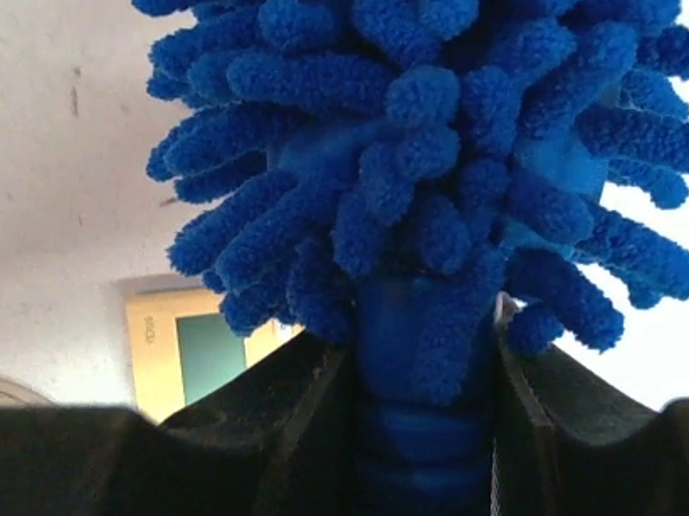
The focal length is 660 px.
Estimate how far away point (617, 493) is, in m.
0.048
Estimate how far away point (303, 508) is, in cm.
6.6
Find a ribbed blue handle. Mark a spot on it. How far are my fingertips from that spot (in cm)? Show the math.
Where the fingertips would meet: at (421, 295), depth: about 14.9 cm
Ribbed blue handle: at (422, 478), depth: about 9.9 cm
Forward = object depth - fingertip depth = 9.9 - 14.9 = -5.0 cm
Right of the fingertips: about 0.1 cm
Down from the fingertips: about 2.1 cm
Straight-line distance = sqrt(forward^2 + right^2 + down^2) = sqrt((-5.0)^2 + 0.1^2 + 2.1^2) = 5.4 cm
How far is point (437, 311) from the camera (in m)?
0.098
